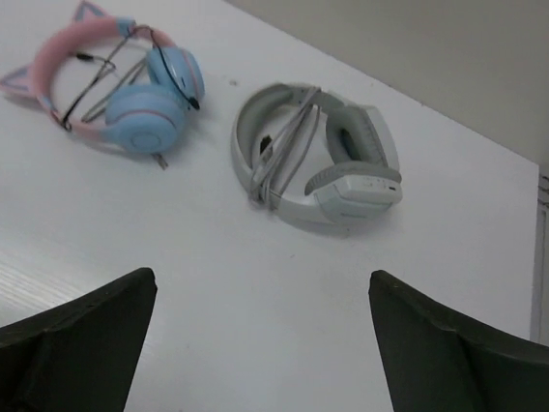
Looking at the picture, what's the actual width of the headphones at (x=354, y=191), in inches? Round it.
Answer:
8
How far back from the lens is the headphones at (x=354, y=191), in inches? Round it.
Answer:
17
